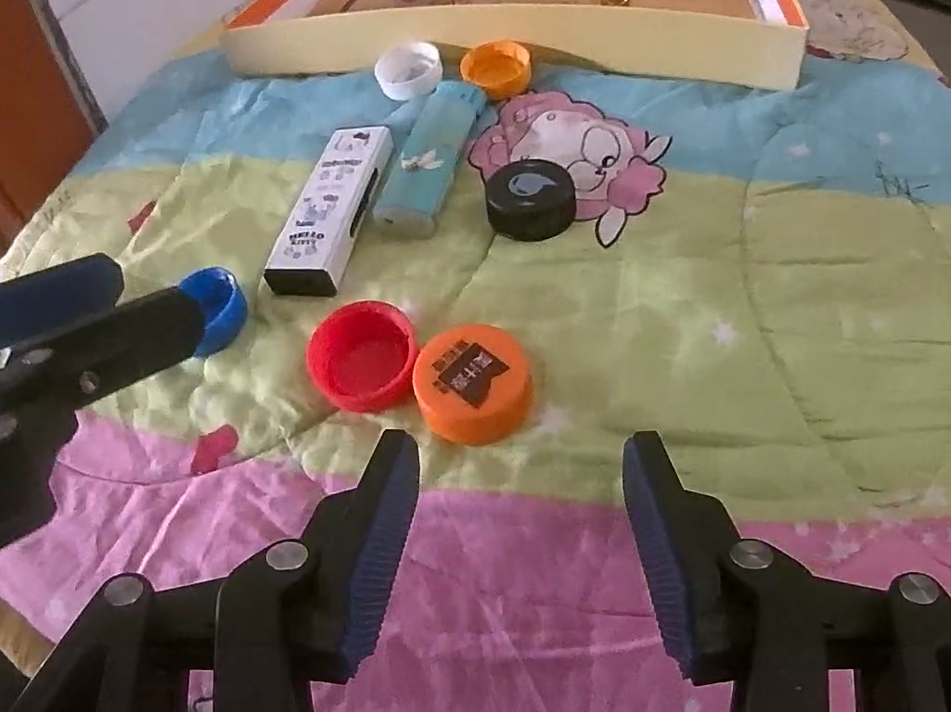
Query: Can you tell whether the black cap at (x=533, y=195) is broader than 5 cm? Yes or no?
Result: No.
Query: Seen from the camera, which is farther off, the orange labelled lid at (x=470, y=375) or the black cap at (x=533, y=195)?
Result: The black cap.
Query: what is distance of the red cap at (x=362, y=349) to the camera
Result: Roughly 16 cm.
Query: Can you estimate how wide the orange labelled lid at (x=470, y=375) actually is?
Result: Roughly 3 cm.
